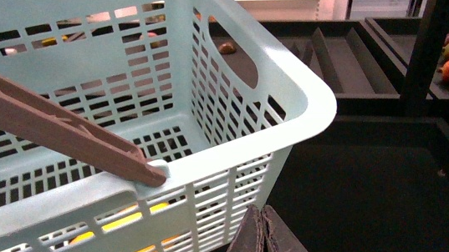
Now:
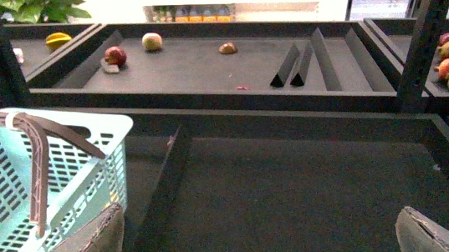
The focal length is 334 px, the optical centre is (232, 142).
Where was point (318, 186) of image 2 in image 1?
[318, 193]
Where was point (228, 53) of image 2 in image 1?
[227, 53]
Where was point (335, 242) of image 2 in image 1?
out of view
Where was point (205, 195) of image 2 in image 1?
hidden
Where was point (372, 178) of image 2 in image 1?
[374, 185]
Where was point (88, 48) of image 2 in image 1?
hidden
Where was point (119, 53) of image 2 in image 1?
hidden
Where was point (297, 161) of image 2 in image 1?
[297, 166]
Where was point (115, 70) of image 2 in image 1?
hidden
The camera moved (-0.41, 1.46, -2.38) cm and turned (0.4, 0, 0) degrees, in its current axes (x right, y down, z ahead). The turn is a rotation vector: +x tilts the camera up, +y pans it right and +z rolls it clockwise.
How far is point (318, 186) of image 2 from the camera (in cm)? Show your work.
Match in image 1: (318, 193)
Lens distortion: small
Without the rotation = (318, 193) rotated by (-0.4, 0, 0) degrees = (318, 195)
Parallax in y = 195 - 186 = 9 px, too small to triangulate
Estimated depth ≈ 70.4 cm
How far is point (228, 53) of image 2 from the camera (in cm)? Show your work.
Match in image 1: (227, 53)
Lens distortion: small
Without the rotation = (227, 53) rotated by (-0.4, 0, 0) degrees = (227, 55)
Parallax in y = 55 - 53 = 2 px, too small to triangulate
Estimated depth ≈ 137.7 cm
